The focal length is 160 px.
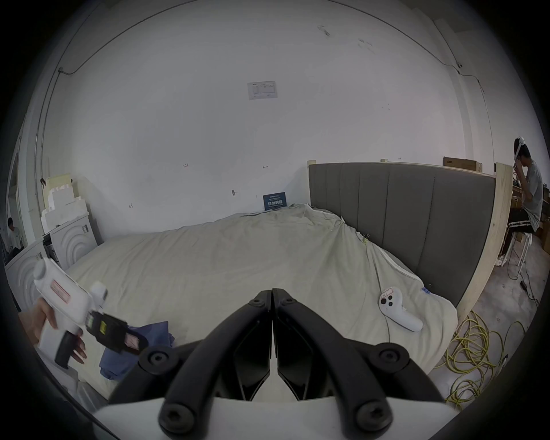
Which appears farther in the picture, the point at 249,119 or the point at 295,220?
the point at 249,119

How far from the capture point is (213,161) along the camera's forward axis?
1123 millimetres

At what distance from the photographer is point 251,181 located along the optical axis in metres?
1.215

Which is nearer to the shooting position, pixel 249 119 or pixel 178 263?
pixel 178 263

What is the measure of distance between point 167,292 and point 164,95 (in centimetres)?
144.7

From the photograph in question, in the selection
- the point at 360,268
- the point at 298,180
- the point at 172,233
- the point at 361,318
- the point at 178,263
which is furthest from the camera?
the point at 298,180

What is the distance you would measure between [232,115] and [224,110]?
7.6 cm

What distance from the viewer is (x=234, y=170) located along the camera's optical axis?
1.169 meters

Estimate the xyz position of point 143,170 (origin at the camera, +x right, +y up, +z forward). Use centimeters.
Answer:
(-109.7, 41.7, 102.5)

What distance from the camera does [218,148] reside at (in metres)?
1.098

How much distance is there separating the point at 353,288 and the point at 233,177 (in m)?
1.088

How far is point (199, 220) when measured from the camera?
123.3 centimetres

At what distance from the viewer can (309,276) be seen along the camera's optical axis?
0.451m

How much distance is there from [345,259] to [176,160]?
4.251ft

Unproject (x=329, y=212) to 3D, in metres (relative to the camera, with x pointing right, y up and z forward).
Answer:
(0.293, 0.044, 0.839)

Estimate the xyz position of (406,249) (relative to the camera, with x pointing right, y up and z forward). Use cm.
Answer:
(37.6, -8.1, 36.1)

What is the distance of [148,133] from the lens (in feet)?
3.091

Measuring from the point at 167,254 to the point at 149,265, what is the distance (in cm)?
11.8

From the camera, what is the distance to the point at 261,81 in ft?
3.192

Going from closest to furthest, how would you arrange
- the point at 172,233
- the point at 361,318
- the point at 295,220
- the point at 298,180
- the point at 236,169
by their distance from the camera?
the point at 361,318 → the point at 295,220 → the point at 172,233 → the point at 236,169 → the point at 298,180

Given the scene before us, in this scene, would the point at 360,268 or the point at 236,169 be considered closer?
the point at 360,268

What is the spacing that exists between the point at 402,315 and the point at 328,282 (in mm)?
220

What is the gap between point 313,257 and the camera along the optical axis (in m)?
0.529
